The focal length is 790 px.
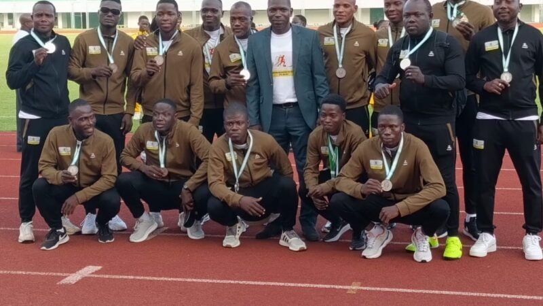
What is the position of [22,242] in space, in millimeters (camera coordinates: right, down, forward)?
(-2180, 780, 6918)

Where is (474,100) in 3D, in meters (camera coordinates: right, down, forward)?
(1.78, -0.46, 6.95)

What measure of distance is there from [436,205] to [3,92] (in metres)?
18.9

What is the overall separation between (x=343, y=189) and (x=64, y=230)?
8.06 ft

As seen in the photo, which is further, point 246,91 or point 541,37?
point 246,91

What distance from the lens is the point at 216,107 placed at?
7746mm

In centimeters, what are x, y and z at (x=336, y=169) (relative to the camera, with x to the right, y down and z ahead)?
(56, 14, 678)

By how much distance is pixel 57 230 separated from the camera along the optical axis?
6.81 meters

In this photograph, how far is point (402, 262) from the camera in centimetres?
621

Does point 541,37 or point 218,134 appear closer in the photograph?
point 541,37

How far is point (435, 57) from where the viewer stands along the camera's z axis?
621 cm

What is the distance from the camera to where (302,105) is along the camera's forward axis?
6.96m

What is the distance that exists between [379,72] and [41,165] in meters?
3.04

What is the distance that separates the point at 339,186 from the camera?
645 centimetres

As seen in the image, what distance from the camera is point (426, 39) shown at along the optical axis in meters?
6.26

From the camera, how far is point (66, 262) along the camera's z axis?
6.24 m

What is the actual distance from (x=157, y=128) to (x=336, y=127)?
5.23 ft

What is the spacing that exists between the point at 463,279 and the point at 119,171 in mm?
3490

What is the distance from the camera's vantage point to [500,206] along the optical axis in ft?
27.9

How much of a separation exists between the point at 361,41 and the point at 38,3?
114 inches
